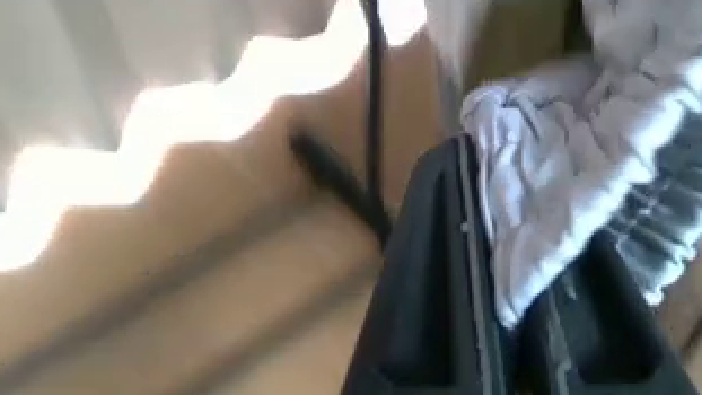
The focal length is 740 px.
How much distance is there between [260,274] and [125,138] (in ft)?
0.942

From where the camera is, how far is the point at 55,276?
3.277ft

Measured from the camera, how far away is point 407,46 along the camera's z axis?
122.8 centimetres

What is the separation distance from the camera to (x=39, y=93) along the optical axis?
95.7cm

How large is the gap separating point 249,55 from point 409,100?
25.4cm

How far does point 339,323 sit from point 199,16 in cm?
45.9

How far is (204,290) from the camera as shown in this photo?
984mm

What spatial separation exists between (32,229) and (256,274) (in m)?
0.308

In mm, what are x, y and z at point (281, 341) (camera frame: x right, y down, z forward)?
(-85, 180, 939)

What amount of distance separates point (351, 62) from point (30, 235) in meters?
0.547

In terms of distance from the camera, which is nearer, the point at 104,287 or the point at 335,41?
the point at 104,287

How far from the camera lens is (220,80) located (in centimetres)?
113.5

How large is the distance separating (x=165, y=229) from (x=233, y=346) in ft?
0.671

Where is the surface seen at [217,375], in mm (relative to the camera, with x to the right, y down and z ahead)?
(-158, 215, 915)

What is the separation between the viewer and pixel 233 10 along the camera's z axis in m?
1.067

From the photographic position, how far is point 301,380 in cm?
90.8

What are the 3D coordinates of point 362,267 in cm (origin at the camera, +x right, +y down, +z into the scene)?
(1.7, 9.3, 99.7)

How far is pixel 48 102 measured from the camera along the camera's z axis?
3.185 ft

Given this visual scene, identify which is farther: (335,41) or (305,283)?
(335,41)

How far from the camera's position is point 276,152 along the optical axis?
1115 mm
